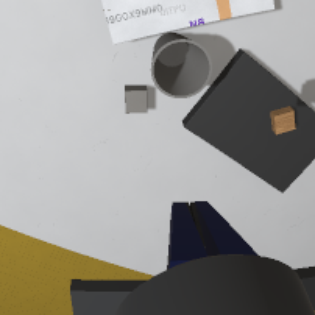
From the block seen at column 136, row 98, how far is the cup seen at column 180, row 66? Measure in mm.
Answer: Straight line: 70 millimetres.
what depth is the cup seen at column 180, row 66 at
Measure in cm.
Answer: Approximately 47 centimetres.
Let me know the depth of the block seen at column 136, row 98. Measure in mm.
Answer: Approximately 474 millimetres.
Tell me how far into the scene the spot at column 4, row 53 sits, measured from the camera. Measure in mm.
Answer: Its depth is about 447 millimetres.
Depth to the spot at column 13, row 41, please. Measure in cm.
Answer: Looks like 44 centimetres.
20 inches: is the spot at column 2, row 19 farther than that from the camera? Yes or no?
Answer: no
